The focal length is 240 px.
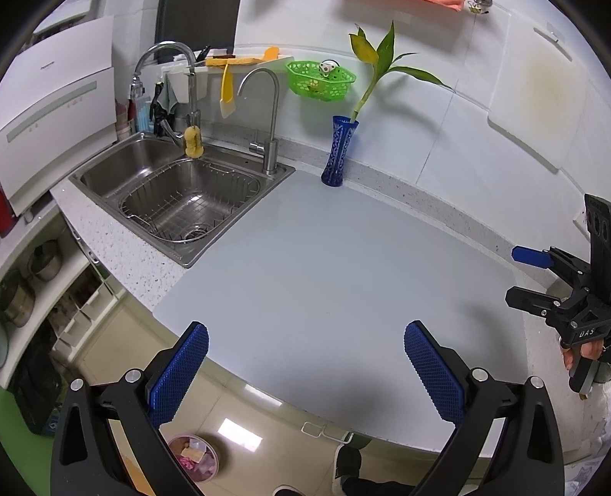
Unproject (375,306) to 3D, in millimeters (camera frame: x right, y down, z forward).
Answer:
(113, 94, 365)

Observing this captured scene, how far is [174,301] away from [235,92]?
0.619m

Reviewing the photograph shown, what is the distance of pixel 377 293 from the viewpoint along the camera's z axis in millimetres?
383

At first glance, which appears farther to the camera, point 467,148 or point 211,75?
point 211,75

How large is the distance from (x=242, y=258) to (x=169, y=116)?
0.722 metres

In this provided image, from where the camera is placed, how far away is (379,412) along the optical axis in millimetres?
246

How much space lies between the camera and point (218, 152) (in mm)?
660

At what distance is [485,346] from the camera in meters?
0.328

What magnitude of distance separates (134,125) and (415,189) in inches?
44.95

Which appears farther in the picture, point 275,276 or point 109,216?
point 109,216

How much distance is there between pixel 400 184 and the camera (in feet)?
1.858

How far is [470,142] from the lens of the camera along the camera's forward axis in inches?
16.36

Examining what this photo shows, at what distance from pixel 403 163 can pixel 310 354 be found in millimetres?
495

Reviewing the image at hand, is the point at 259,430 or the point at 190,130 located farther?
the point at 259,430

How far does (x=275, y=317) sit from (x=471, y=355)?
1.163 ft

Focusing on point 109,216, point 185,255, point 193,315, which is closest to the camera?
point 193,315

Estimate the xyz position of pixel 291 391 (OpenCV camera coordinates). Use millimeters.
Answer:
(-18, 180, 257)

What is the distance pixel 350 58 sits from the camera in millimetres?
418

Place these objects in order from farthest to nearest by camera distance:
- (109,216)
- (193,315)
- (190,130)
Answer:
(190,130)
(109,216)
(193,315)

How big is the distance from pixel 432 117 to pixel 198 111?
2.068ft

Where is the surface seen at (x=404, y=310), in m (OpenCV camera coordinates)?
(0.167, 0.104, 0.365)

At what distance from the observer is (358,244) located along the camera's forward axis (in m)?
0.457

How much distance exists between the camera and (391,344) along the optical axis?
1.049 ft
